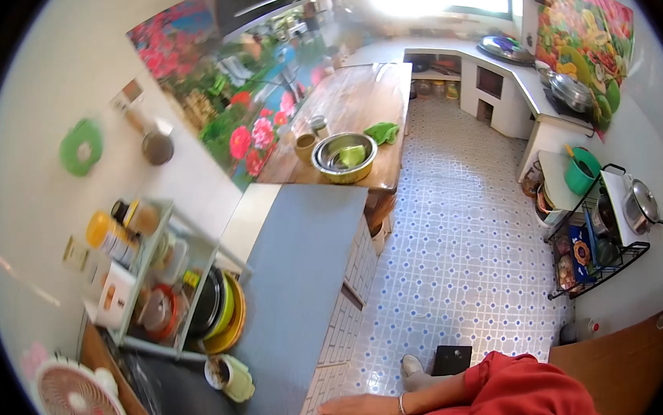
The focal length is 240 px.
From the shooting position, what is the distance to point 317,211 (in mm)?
903

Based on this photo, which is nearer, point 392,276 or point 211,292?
point 211,292

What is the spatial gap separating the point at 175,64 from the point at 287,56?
83.3 cm

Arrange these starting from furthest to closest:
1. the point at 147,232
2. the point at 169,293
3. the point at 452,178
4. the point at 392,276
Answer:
1. the point at 452,178
2. the point at 392,276
3. the point at 169,293
4. the point at 147,232

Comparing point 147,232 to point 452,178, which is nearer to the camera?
point 147,232

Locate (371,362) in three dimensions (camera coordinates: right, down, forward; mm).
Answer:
(227, 907, 1161)

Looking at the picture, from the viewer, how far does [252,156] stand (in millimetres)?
1155

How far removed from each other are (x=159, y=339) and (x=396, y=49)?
264.0cm

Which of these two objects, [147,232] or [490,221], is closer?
[147,232]

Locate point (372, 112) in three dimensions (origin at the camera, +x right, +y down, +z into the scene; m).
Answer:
(0.239, -0.568, 1.313)

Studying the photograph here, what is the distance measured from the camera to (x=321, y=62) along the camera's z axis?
164.3 centimetres

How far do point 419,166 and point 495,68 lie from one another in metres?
1.243

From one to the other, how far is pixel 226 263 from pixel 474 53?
2655 millimetres

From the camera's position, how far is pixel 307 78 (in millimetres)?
1568

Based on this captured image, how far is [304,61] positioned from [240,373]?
5.976ft

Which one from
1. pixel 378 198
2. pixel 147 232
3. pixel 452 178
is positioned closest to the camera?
pixel 147 232

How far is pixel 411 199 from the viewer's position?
172.8 cm

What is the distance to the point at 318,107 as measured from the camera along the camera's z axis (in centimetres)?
151.9

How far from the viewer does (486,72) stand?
161.1 cm

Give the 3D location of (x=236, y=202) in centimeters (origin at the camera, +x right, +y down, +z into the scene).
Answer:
(-46.1, -2.8, 108.4)

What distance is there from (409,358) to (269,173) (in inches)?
51.27

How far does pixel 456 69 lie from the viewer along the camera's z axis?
2.183m

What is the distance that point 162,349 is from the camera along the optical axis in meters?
0.474
